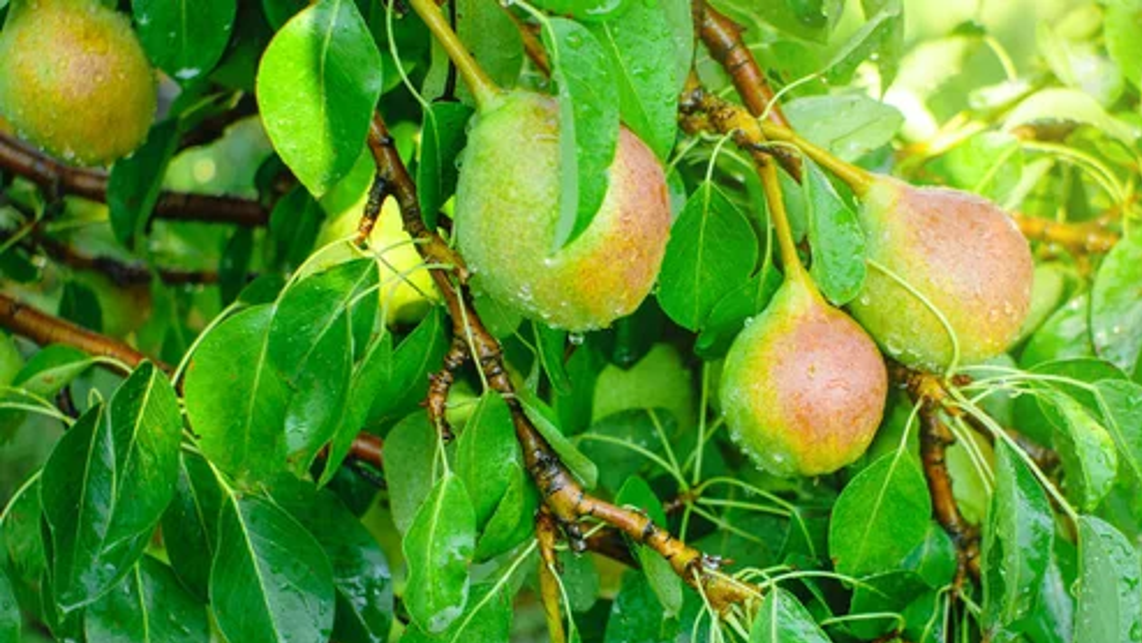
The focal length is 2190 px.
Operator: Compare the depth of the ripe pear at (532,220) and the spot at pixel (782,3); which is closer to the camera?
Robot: the ripe pear at (532,220)
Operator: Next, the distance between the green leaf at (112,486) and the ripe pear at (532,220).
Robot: around 16.9 centimetres
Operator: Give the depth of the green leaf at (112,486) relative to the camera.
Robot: around 69.2 centimetres
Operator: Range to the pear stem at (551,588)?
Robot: around 69.6 centimetres
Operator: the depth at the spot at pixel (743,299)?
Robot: around 71.9 centimetres
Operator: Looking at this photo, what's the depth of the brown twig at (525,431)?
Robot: around 69.3 centimetres
